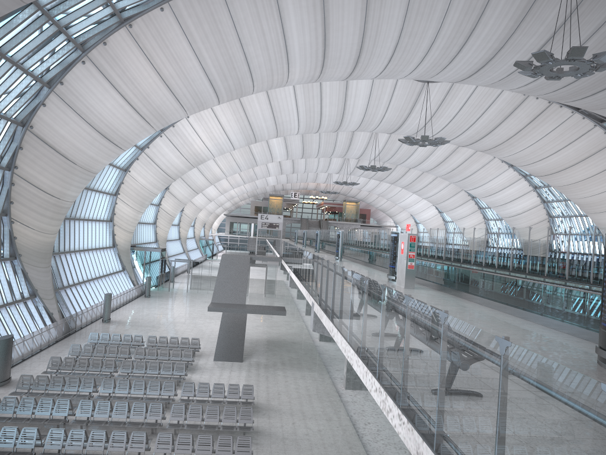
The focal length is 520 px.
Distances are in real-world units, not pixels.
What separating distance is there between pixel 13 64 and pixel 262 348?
18.1 metres

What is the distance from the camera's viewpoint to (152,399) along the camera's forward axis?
18.3 metres

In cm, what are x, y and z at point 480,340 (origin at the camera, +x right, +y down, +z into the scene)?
(111, 71, 329)

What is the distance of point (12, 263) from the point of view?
27269mm

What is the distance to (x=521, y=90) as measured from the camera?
34494 millimetres

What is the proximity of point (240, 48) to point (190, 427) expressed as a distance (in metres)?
18.1

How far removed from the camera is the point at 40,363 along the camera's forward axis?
2325cm

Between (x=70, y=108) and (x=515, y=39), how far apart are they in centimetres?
2286

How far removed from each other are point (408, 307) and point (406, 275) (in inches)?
499

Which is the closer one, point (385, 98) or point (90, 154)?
point (90, 154)

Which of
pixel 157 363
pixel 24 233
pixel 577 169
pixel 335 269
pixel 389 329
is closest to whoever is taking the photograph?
pixel 389 329

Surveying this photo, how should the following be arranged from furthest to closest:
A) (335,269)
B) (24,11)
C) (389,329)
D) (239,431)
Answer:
(24,11), (239,431), (335,269), (389,329)

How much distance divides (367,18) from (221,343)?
59.0ft

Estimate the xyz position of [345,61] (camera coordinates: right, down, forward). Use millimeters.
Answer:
(2397, -9274, 29319)

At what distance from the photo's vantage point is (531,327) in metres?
10.6

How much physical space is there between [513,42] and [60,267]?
29.7m

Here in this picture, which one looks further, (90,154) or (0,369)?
(90,154)

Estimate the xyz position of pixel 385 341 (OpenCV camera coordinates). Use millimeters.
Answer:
(883, 1219, 5614)

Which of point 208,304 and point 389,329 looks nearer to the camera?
point 389,329

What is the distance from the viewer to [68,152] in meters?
26.9

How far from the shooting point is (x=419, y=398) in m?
4.36

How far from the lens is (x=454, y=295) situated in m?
15.9

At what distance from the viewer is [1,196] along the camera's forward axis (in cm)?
2564
